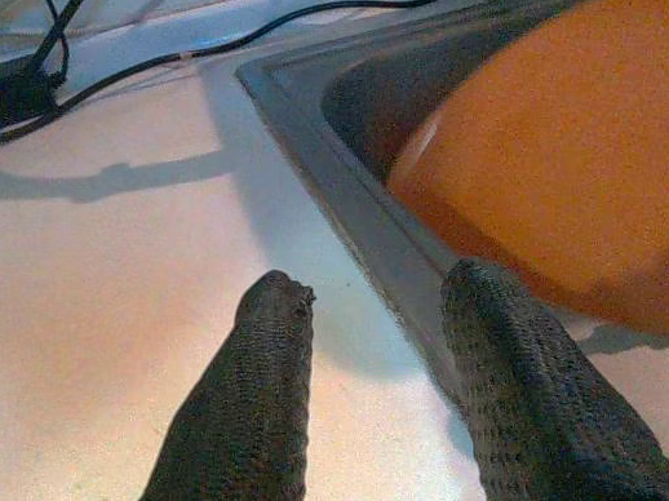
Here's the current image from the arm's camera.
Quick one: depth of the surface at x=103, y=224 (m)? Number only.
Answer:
0.272
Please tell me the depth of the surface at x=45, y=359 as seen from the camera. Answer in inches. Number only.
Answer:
7.8
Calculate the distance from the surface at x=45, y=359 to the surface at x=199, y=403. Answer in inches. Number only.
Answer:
6.4
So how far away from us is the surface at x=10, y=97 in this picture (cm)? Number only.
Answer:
39.3
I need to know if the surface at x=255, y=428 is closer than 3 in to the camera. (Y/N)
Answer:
Y
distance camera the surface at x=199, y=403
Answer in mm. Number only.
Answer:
66
